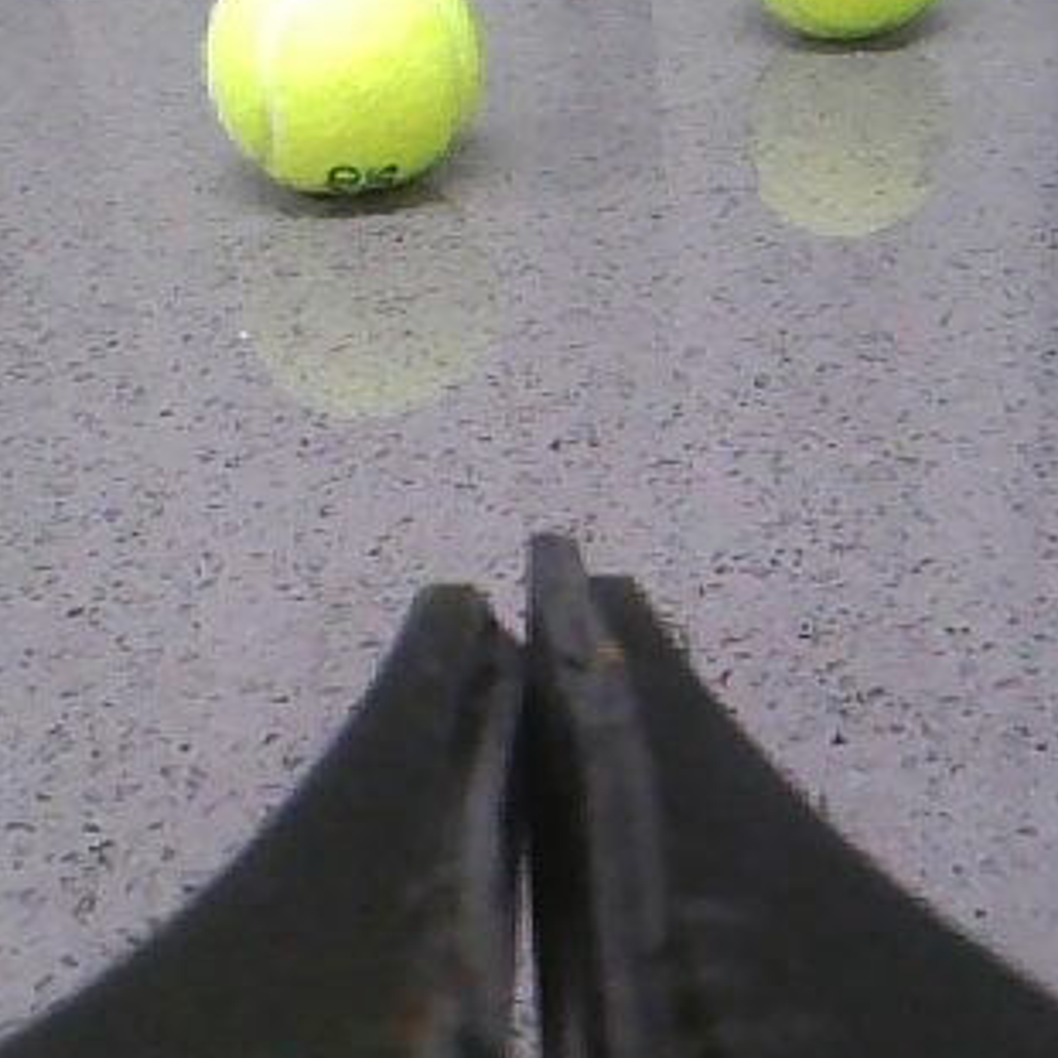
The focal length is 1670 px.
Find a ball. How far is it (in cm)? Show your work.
Position in the image: (346, 52)
Edge pixels: (206, 59), (479, 59)
Span in the image = 479 − 206 = 273 px
Actual span ≈ 7.1 cm
Distance from the camera = focal length × actual span ÷ span in the image = 1670 × 7.1 ÷ 273 = 43.4 cm
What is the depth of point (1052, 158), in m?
0.431
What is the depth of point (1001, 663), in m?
0.248
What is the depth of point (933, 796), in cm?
22.3
